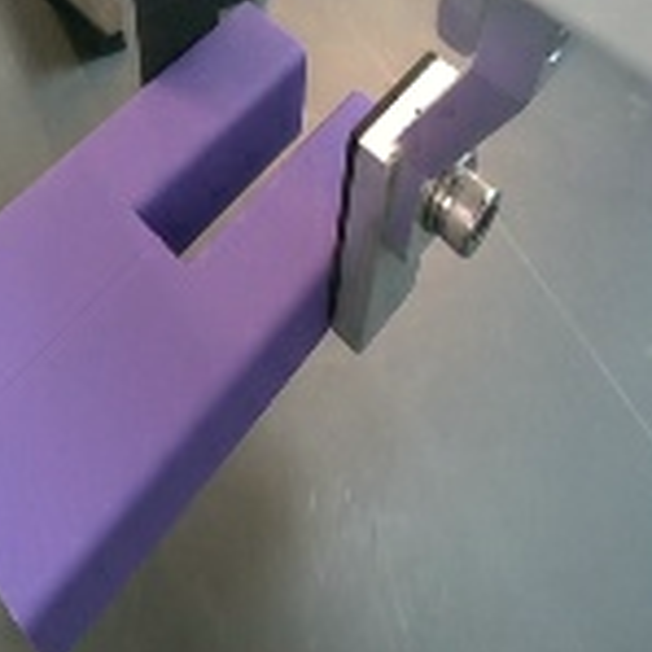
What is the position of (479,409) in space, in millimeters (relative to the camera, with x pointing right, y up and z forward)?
(48, -20, 224)

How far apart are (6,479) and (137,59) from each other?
7.7 centimetres

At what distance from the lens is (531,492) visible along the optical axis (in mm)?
214

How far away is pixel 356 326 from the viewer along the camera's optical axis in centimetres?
13.8

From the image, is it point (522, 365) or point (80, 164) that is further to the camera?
point (522, 365)

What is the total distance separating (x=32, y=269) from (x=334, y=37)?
0.198 metres

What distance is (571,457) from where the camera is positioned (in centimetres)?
22.2

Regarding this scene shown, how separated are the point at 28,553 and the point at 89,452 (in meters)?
0.016

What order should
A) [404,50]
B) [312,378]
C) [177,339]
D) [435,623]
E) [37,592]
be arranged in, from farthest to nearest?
1. [404,50]
2. [312,378]
3. [435,623]
4. [177,339]
5. [37,592]

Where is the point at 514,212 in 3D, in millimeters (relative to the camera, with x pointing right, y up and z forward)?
(69, 32, 264)

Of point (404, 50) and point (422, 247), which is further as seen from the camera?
point (404, 50)

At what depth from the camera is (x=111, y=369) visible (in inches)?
4.62

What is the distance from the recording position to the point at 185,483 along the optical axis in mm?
121

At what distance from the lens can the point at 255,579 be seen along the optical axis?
0.187 meters

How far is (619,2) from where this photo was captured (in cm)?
6.6

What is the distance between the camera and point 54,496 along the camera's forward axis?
106 mm

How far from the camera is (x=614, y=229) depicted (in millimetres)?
269

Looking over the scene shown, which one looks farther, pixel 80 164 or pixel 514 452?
pixel 514 452

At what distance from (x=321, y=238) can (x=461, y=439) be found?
10.0cm

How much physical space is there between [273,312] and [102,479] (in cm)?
3.9

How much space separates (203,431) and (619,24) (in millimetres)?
79

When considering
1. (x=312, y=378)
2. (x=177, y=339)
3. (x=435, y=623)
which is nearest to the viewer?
(x=177, y=339)

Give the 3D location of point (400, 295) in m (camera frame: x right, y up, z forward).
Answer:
(0.014, 0.005, 0.140)
